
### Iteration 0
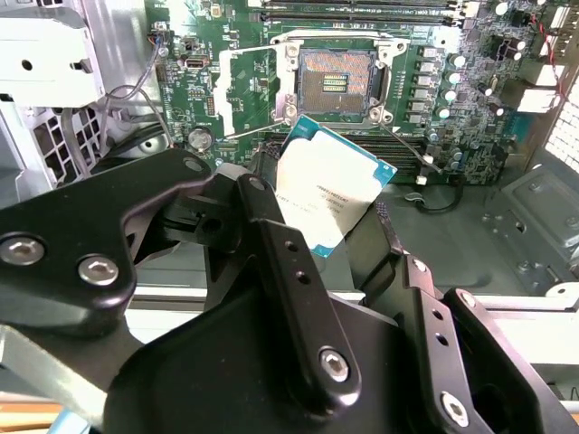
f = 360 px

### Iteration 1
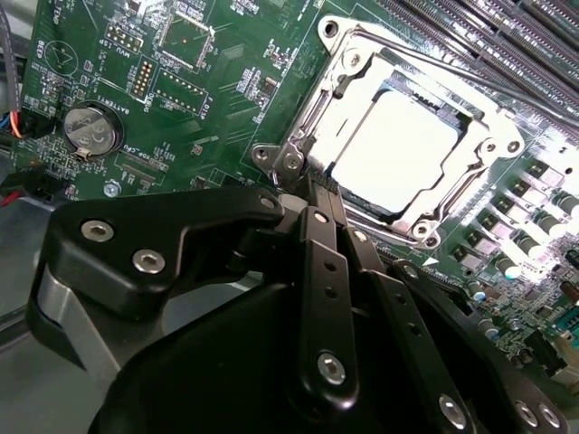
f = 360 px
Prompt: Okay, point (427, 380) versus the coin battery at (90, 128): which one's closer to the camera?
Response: point (427, 380)

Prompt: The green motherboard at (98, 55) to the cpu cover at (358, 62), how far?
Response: 98 millimetres

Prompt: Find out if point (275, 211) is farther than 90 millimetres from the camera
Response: yes

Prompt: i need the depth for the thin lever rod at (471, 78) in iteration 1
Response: 139 millimetres

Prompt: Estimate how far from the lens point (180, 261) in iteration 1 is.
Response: 79 millimetres

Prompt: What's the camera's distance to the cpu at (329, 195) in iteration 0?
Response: 147 millimetres

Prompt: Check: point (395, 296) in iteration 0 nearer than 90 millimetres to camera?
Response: no

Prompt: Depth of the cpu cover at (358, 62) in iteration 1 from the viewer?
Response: 133 millimetres

